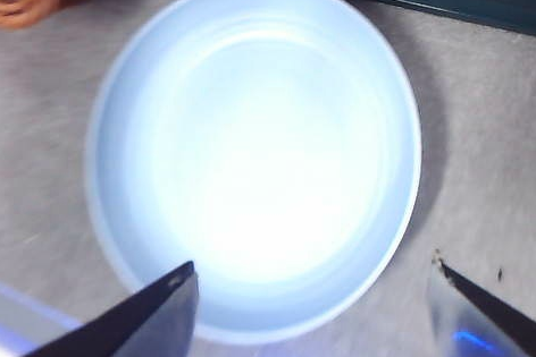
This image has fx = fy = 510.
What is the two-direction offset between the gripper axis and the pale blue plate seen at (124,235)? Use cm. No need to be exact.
It's 12 cm to the left and 8 cm down.
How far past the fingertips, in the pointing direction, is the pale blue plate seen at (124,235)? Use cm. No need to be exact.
Estimated 17 cm.
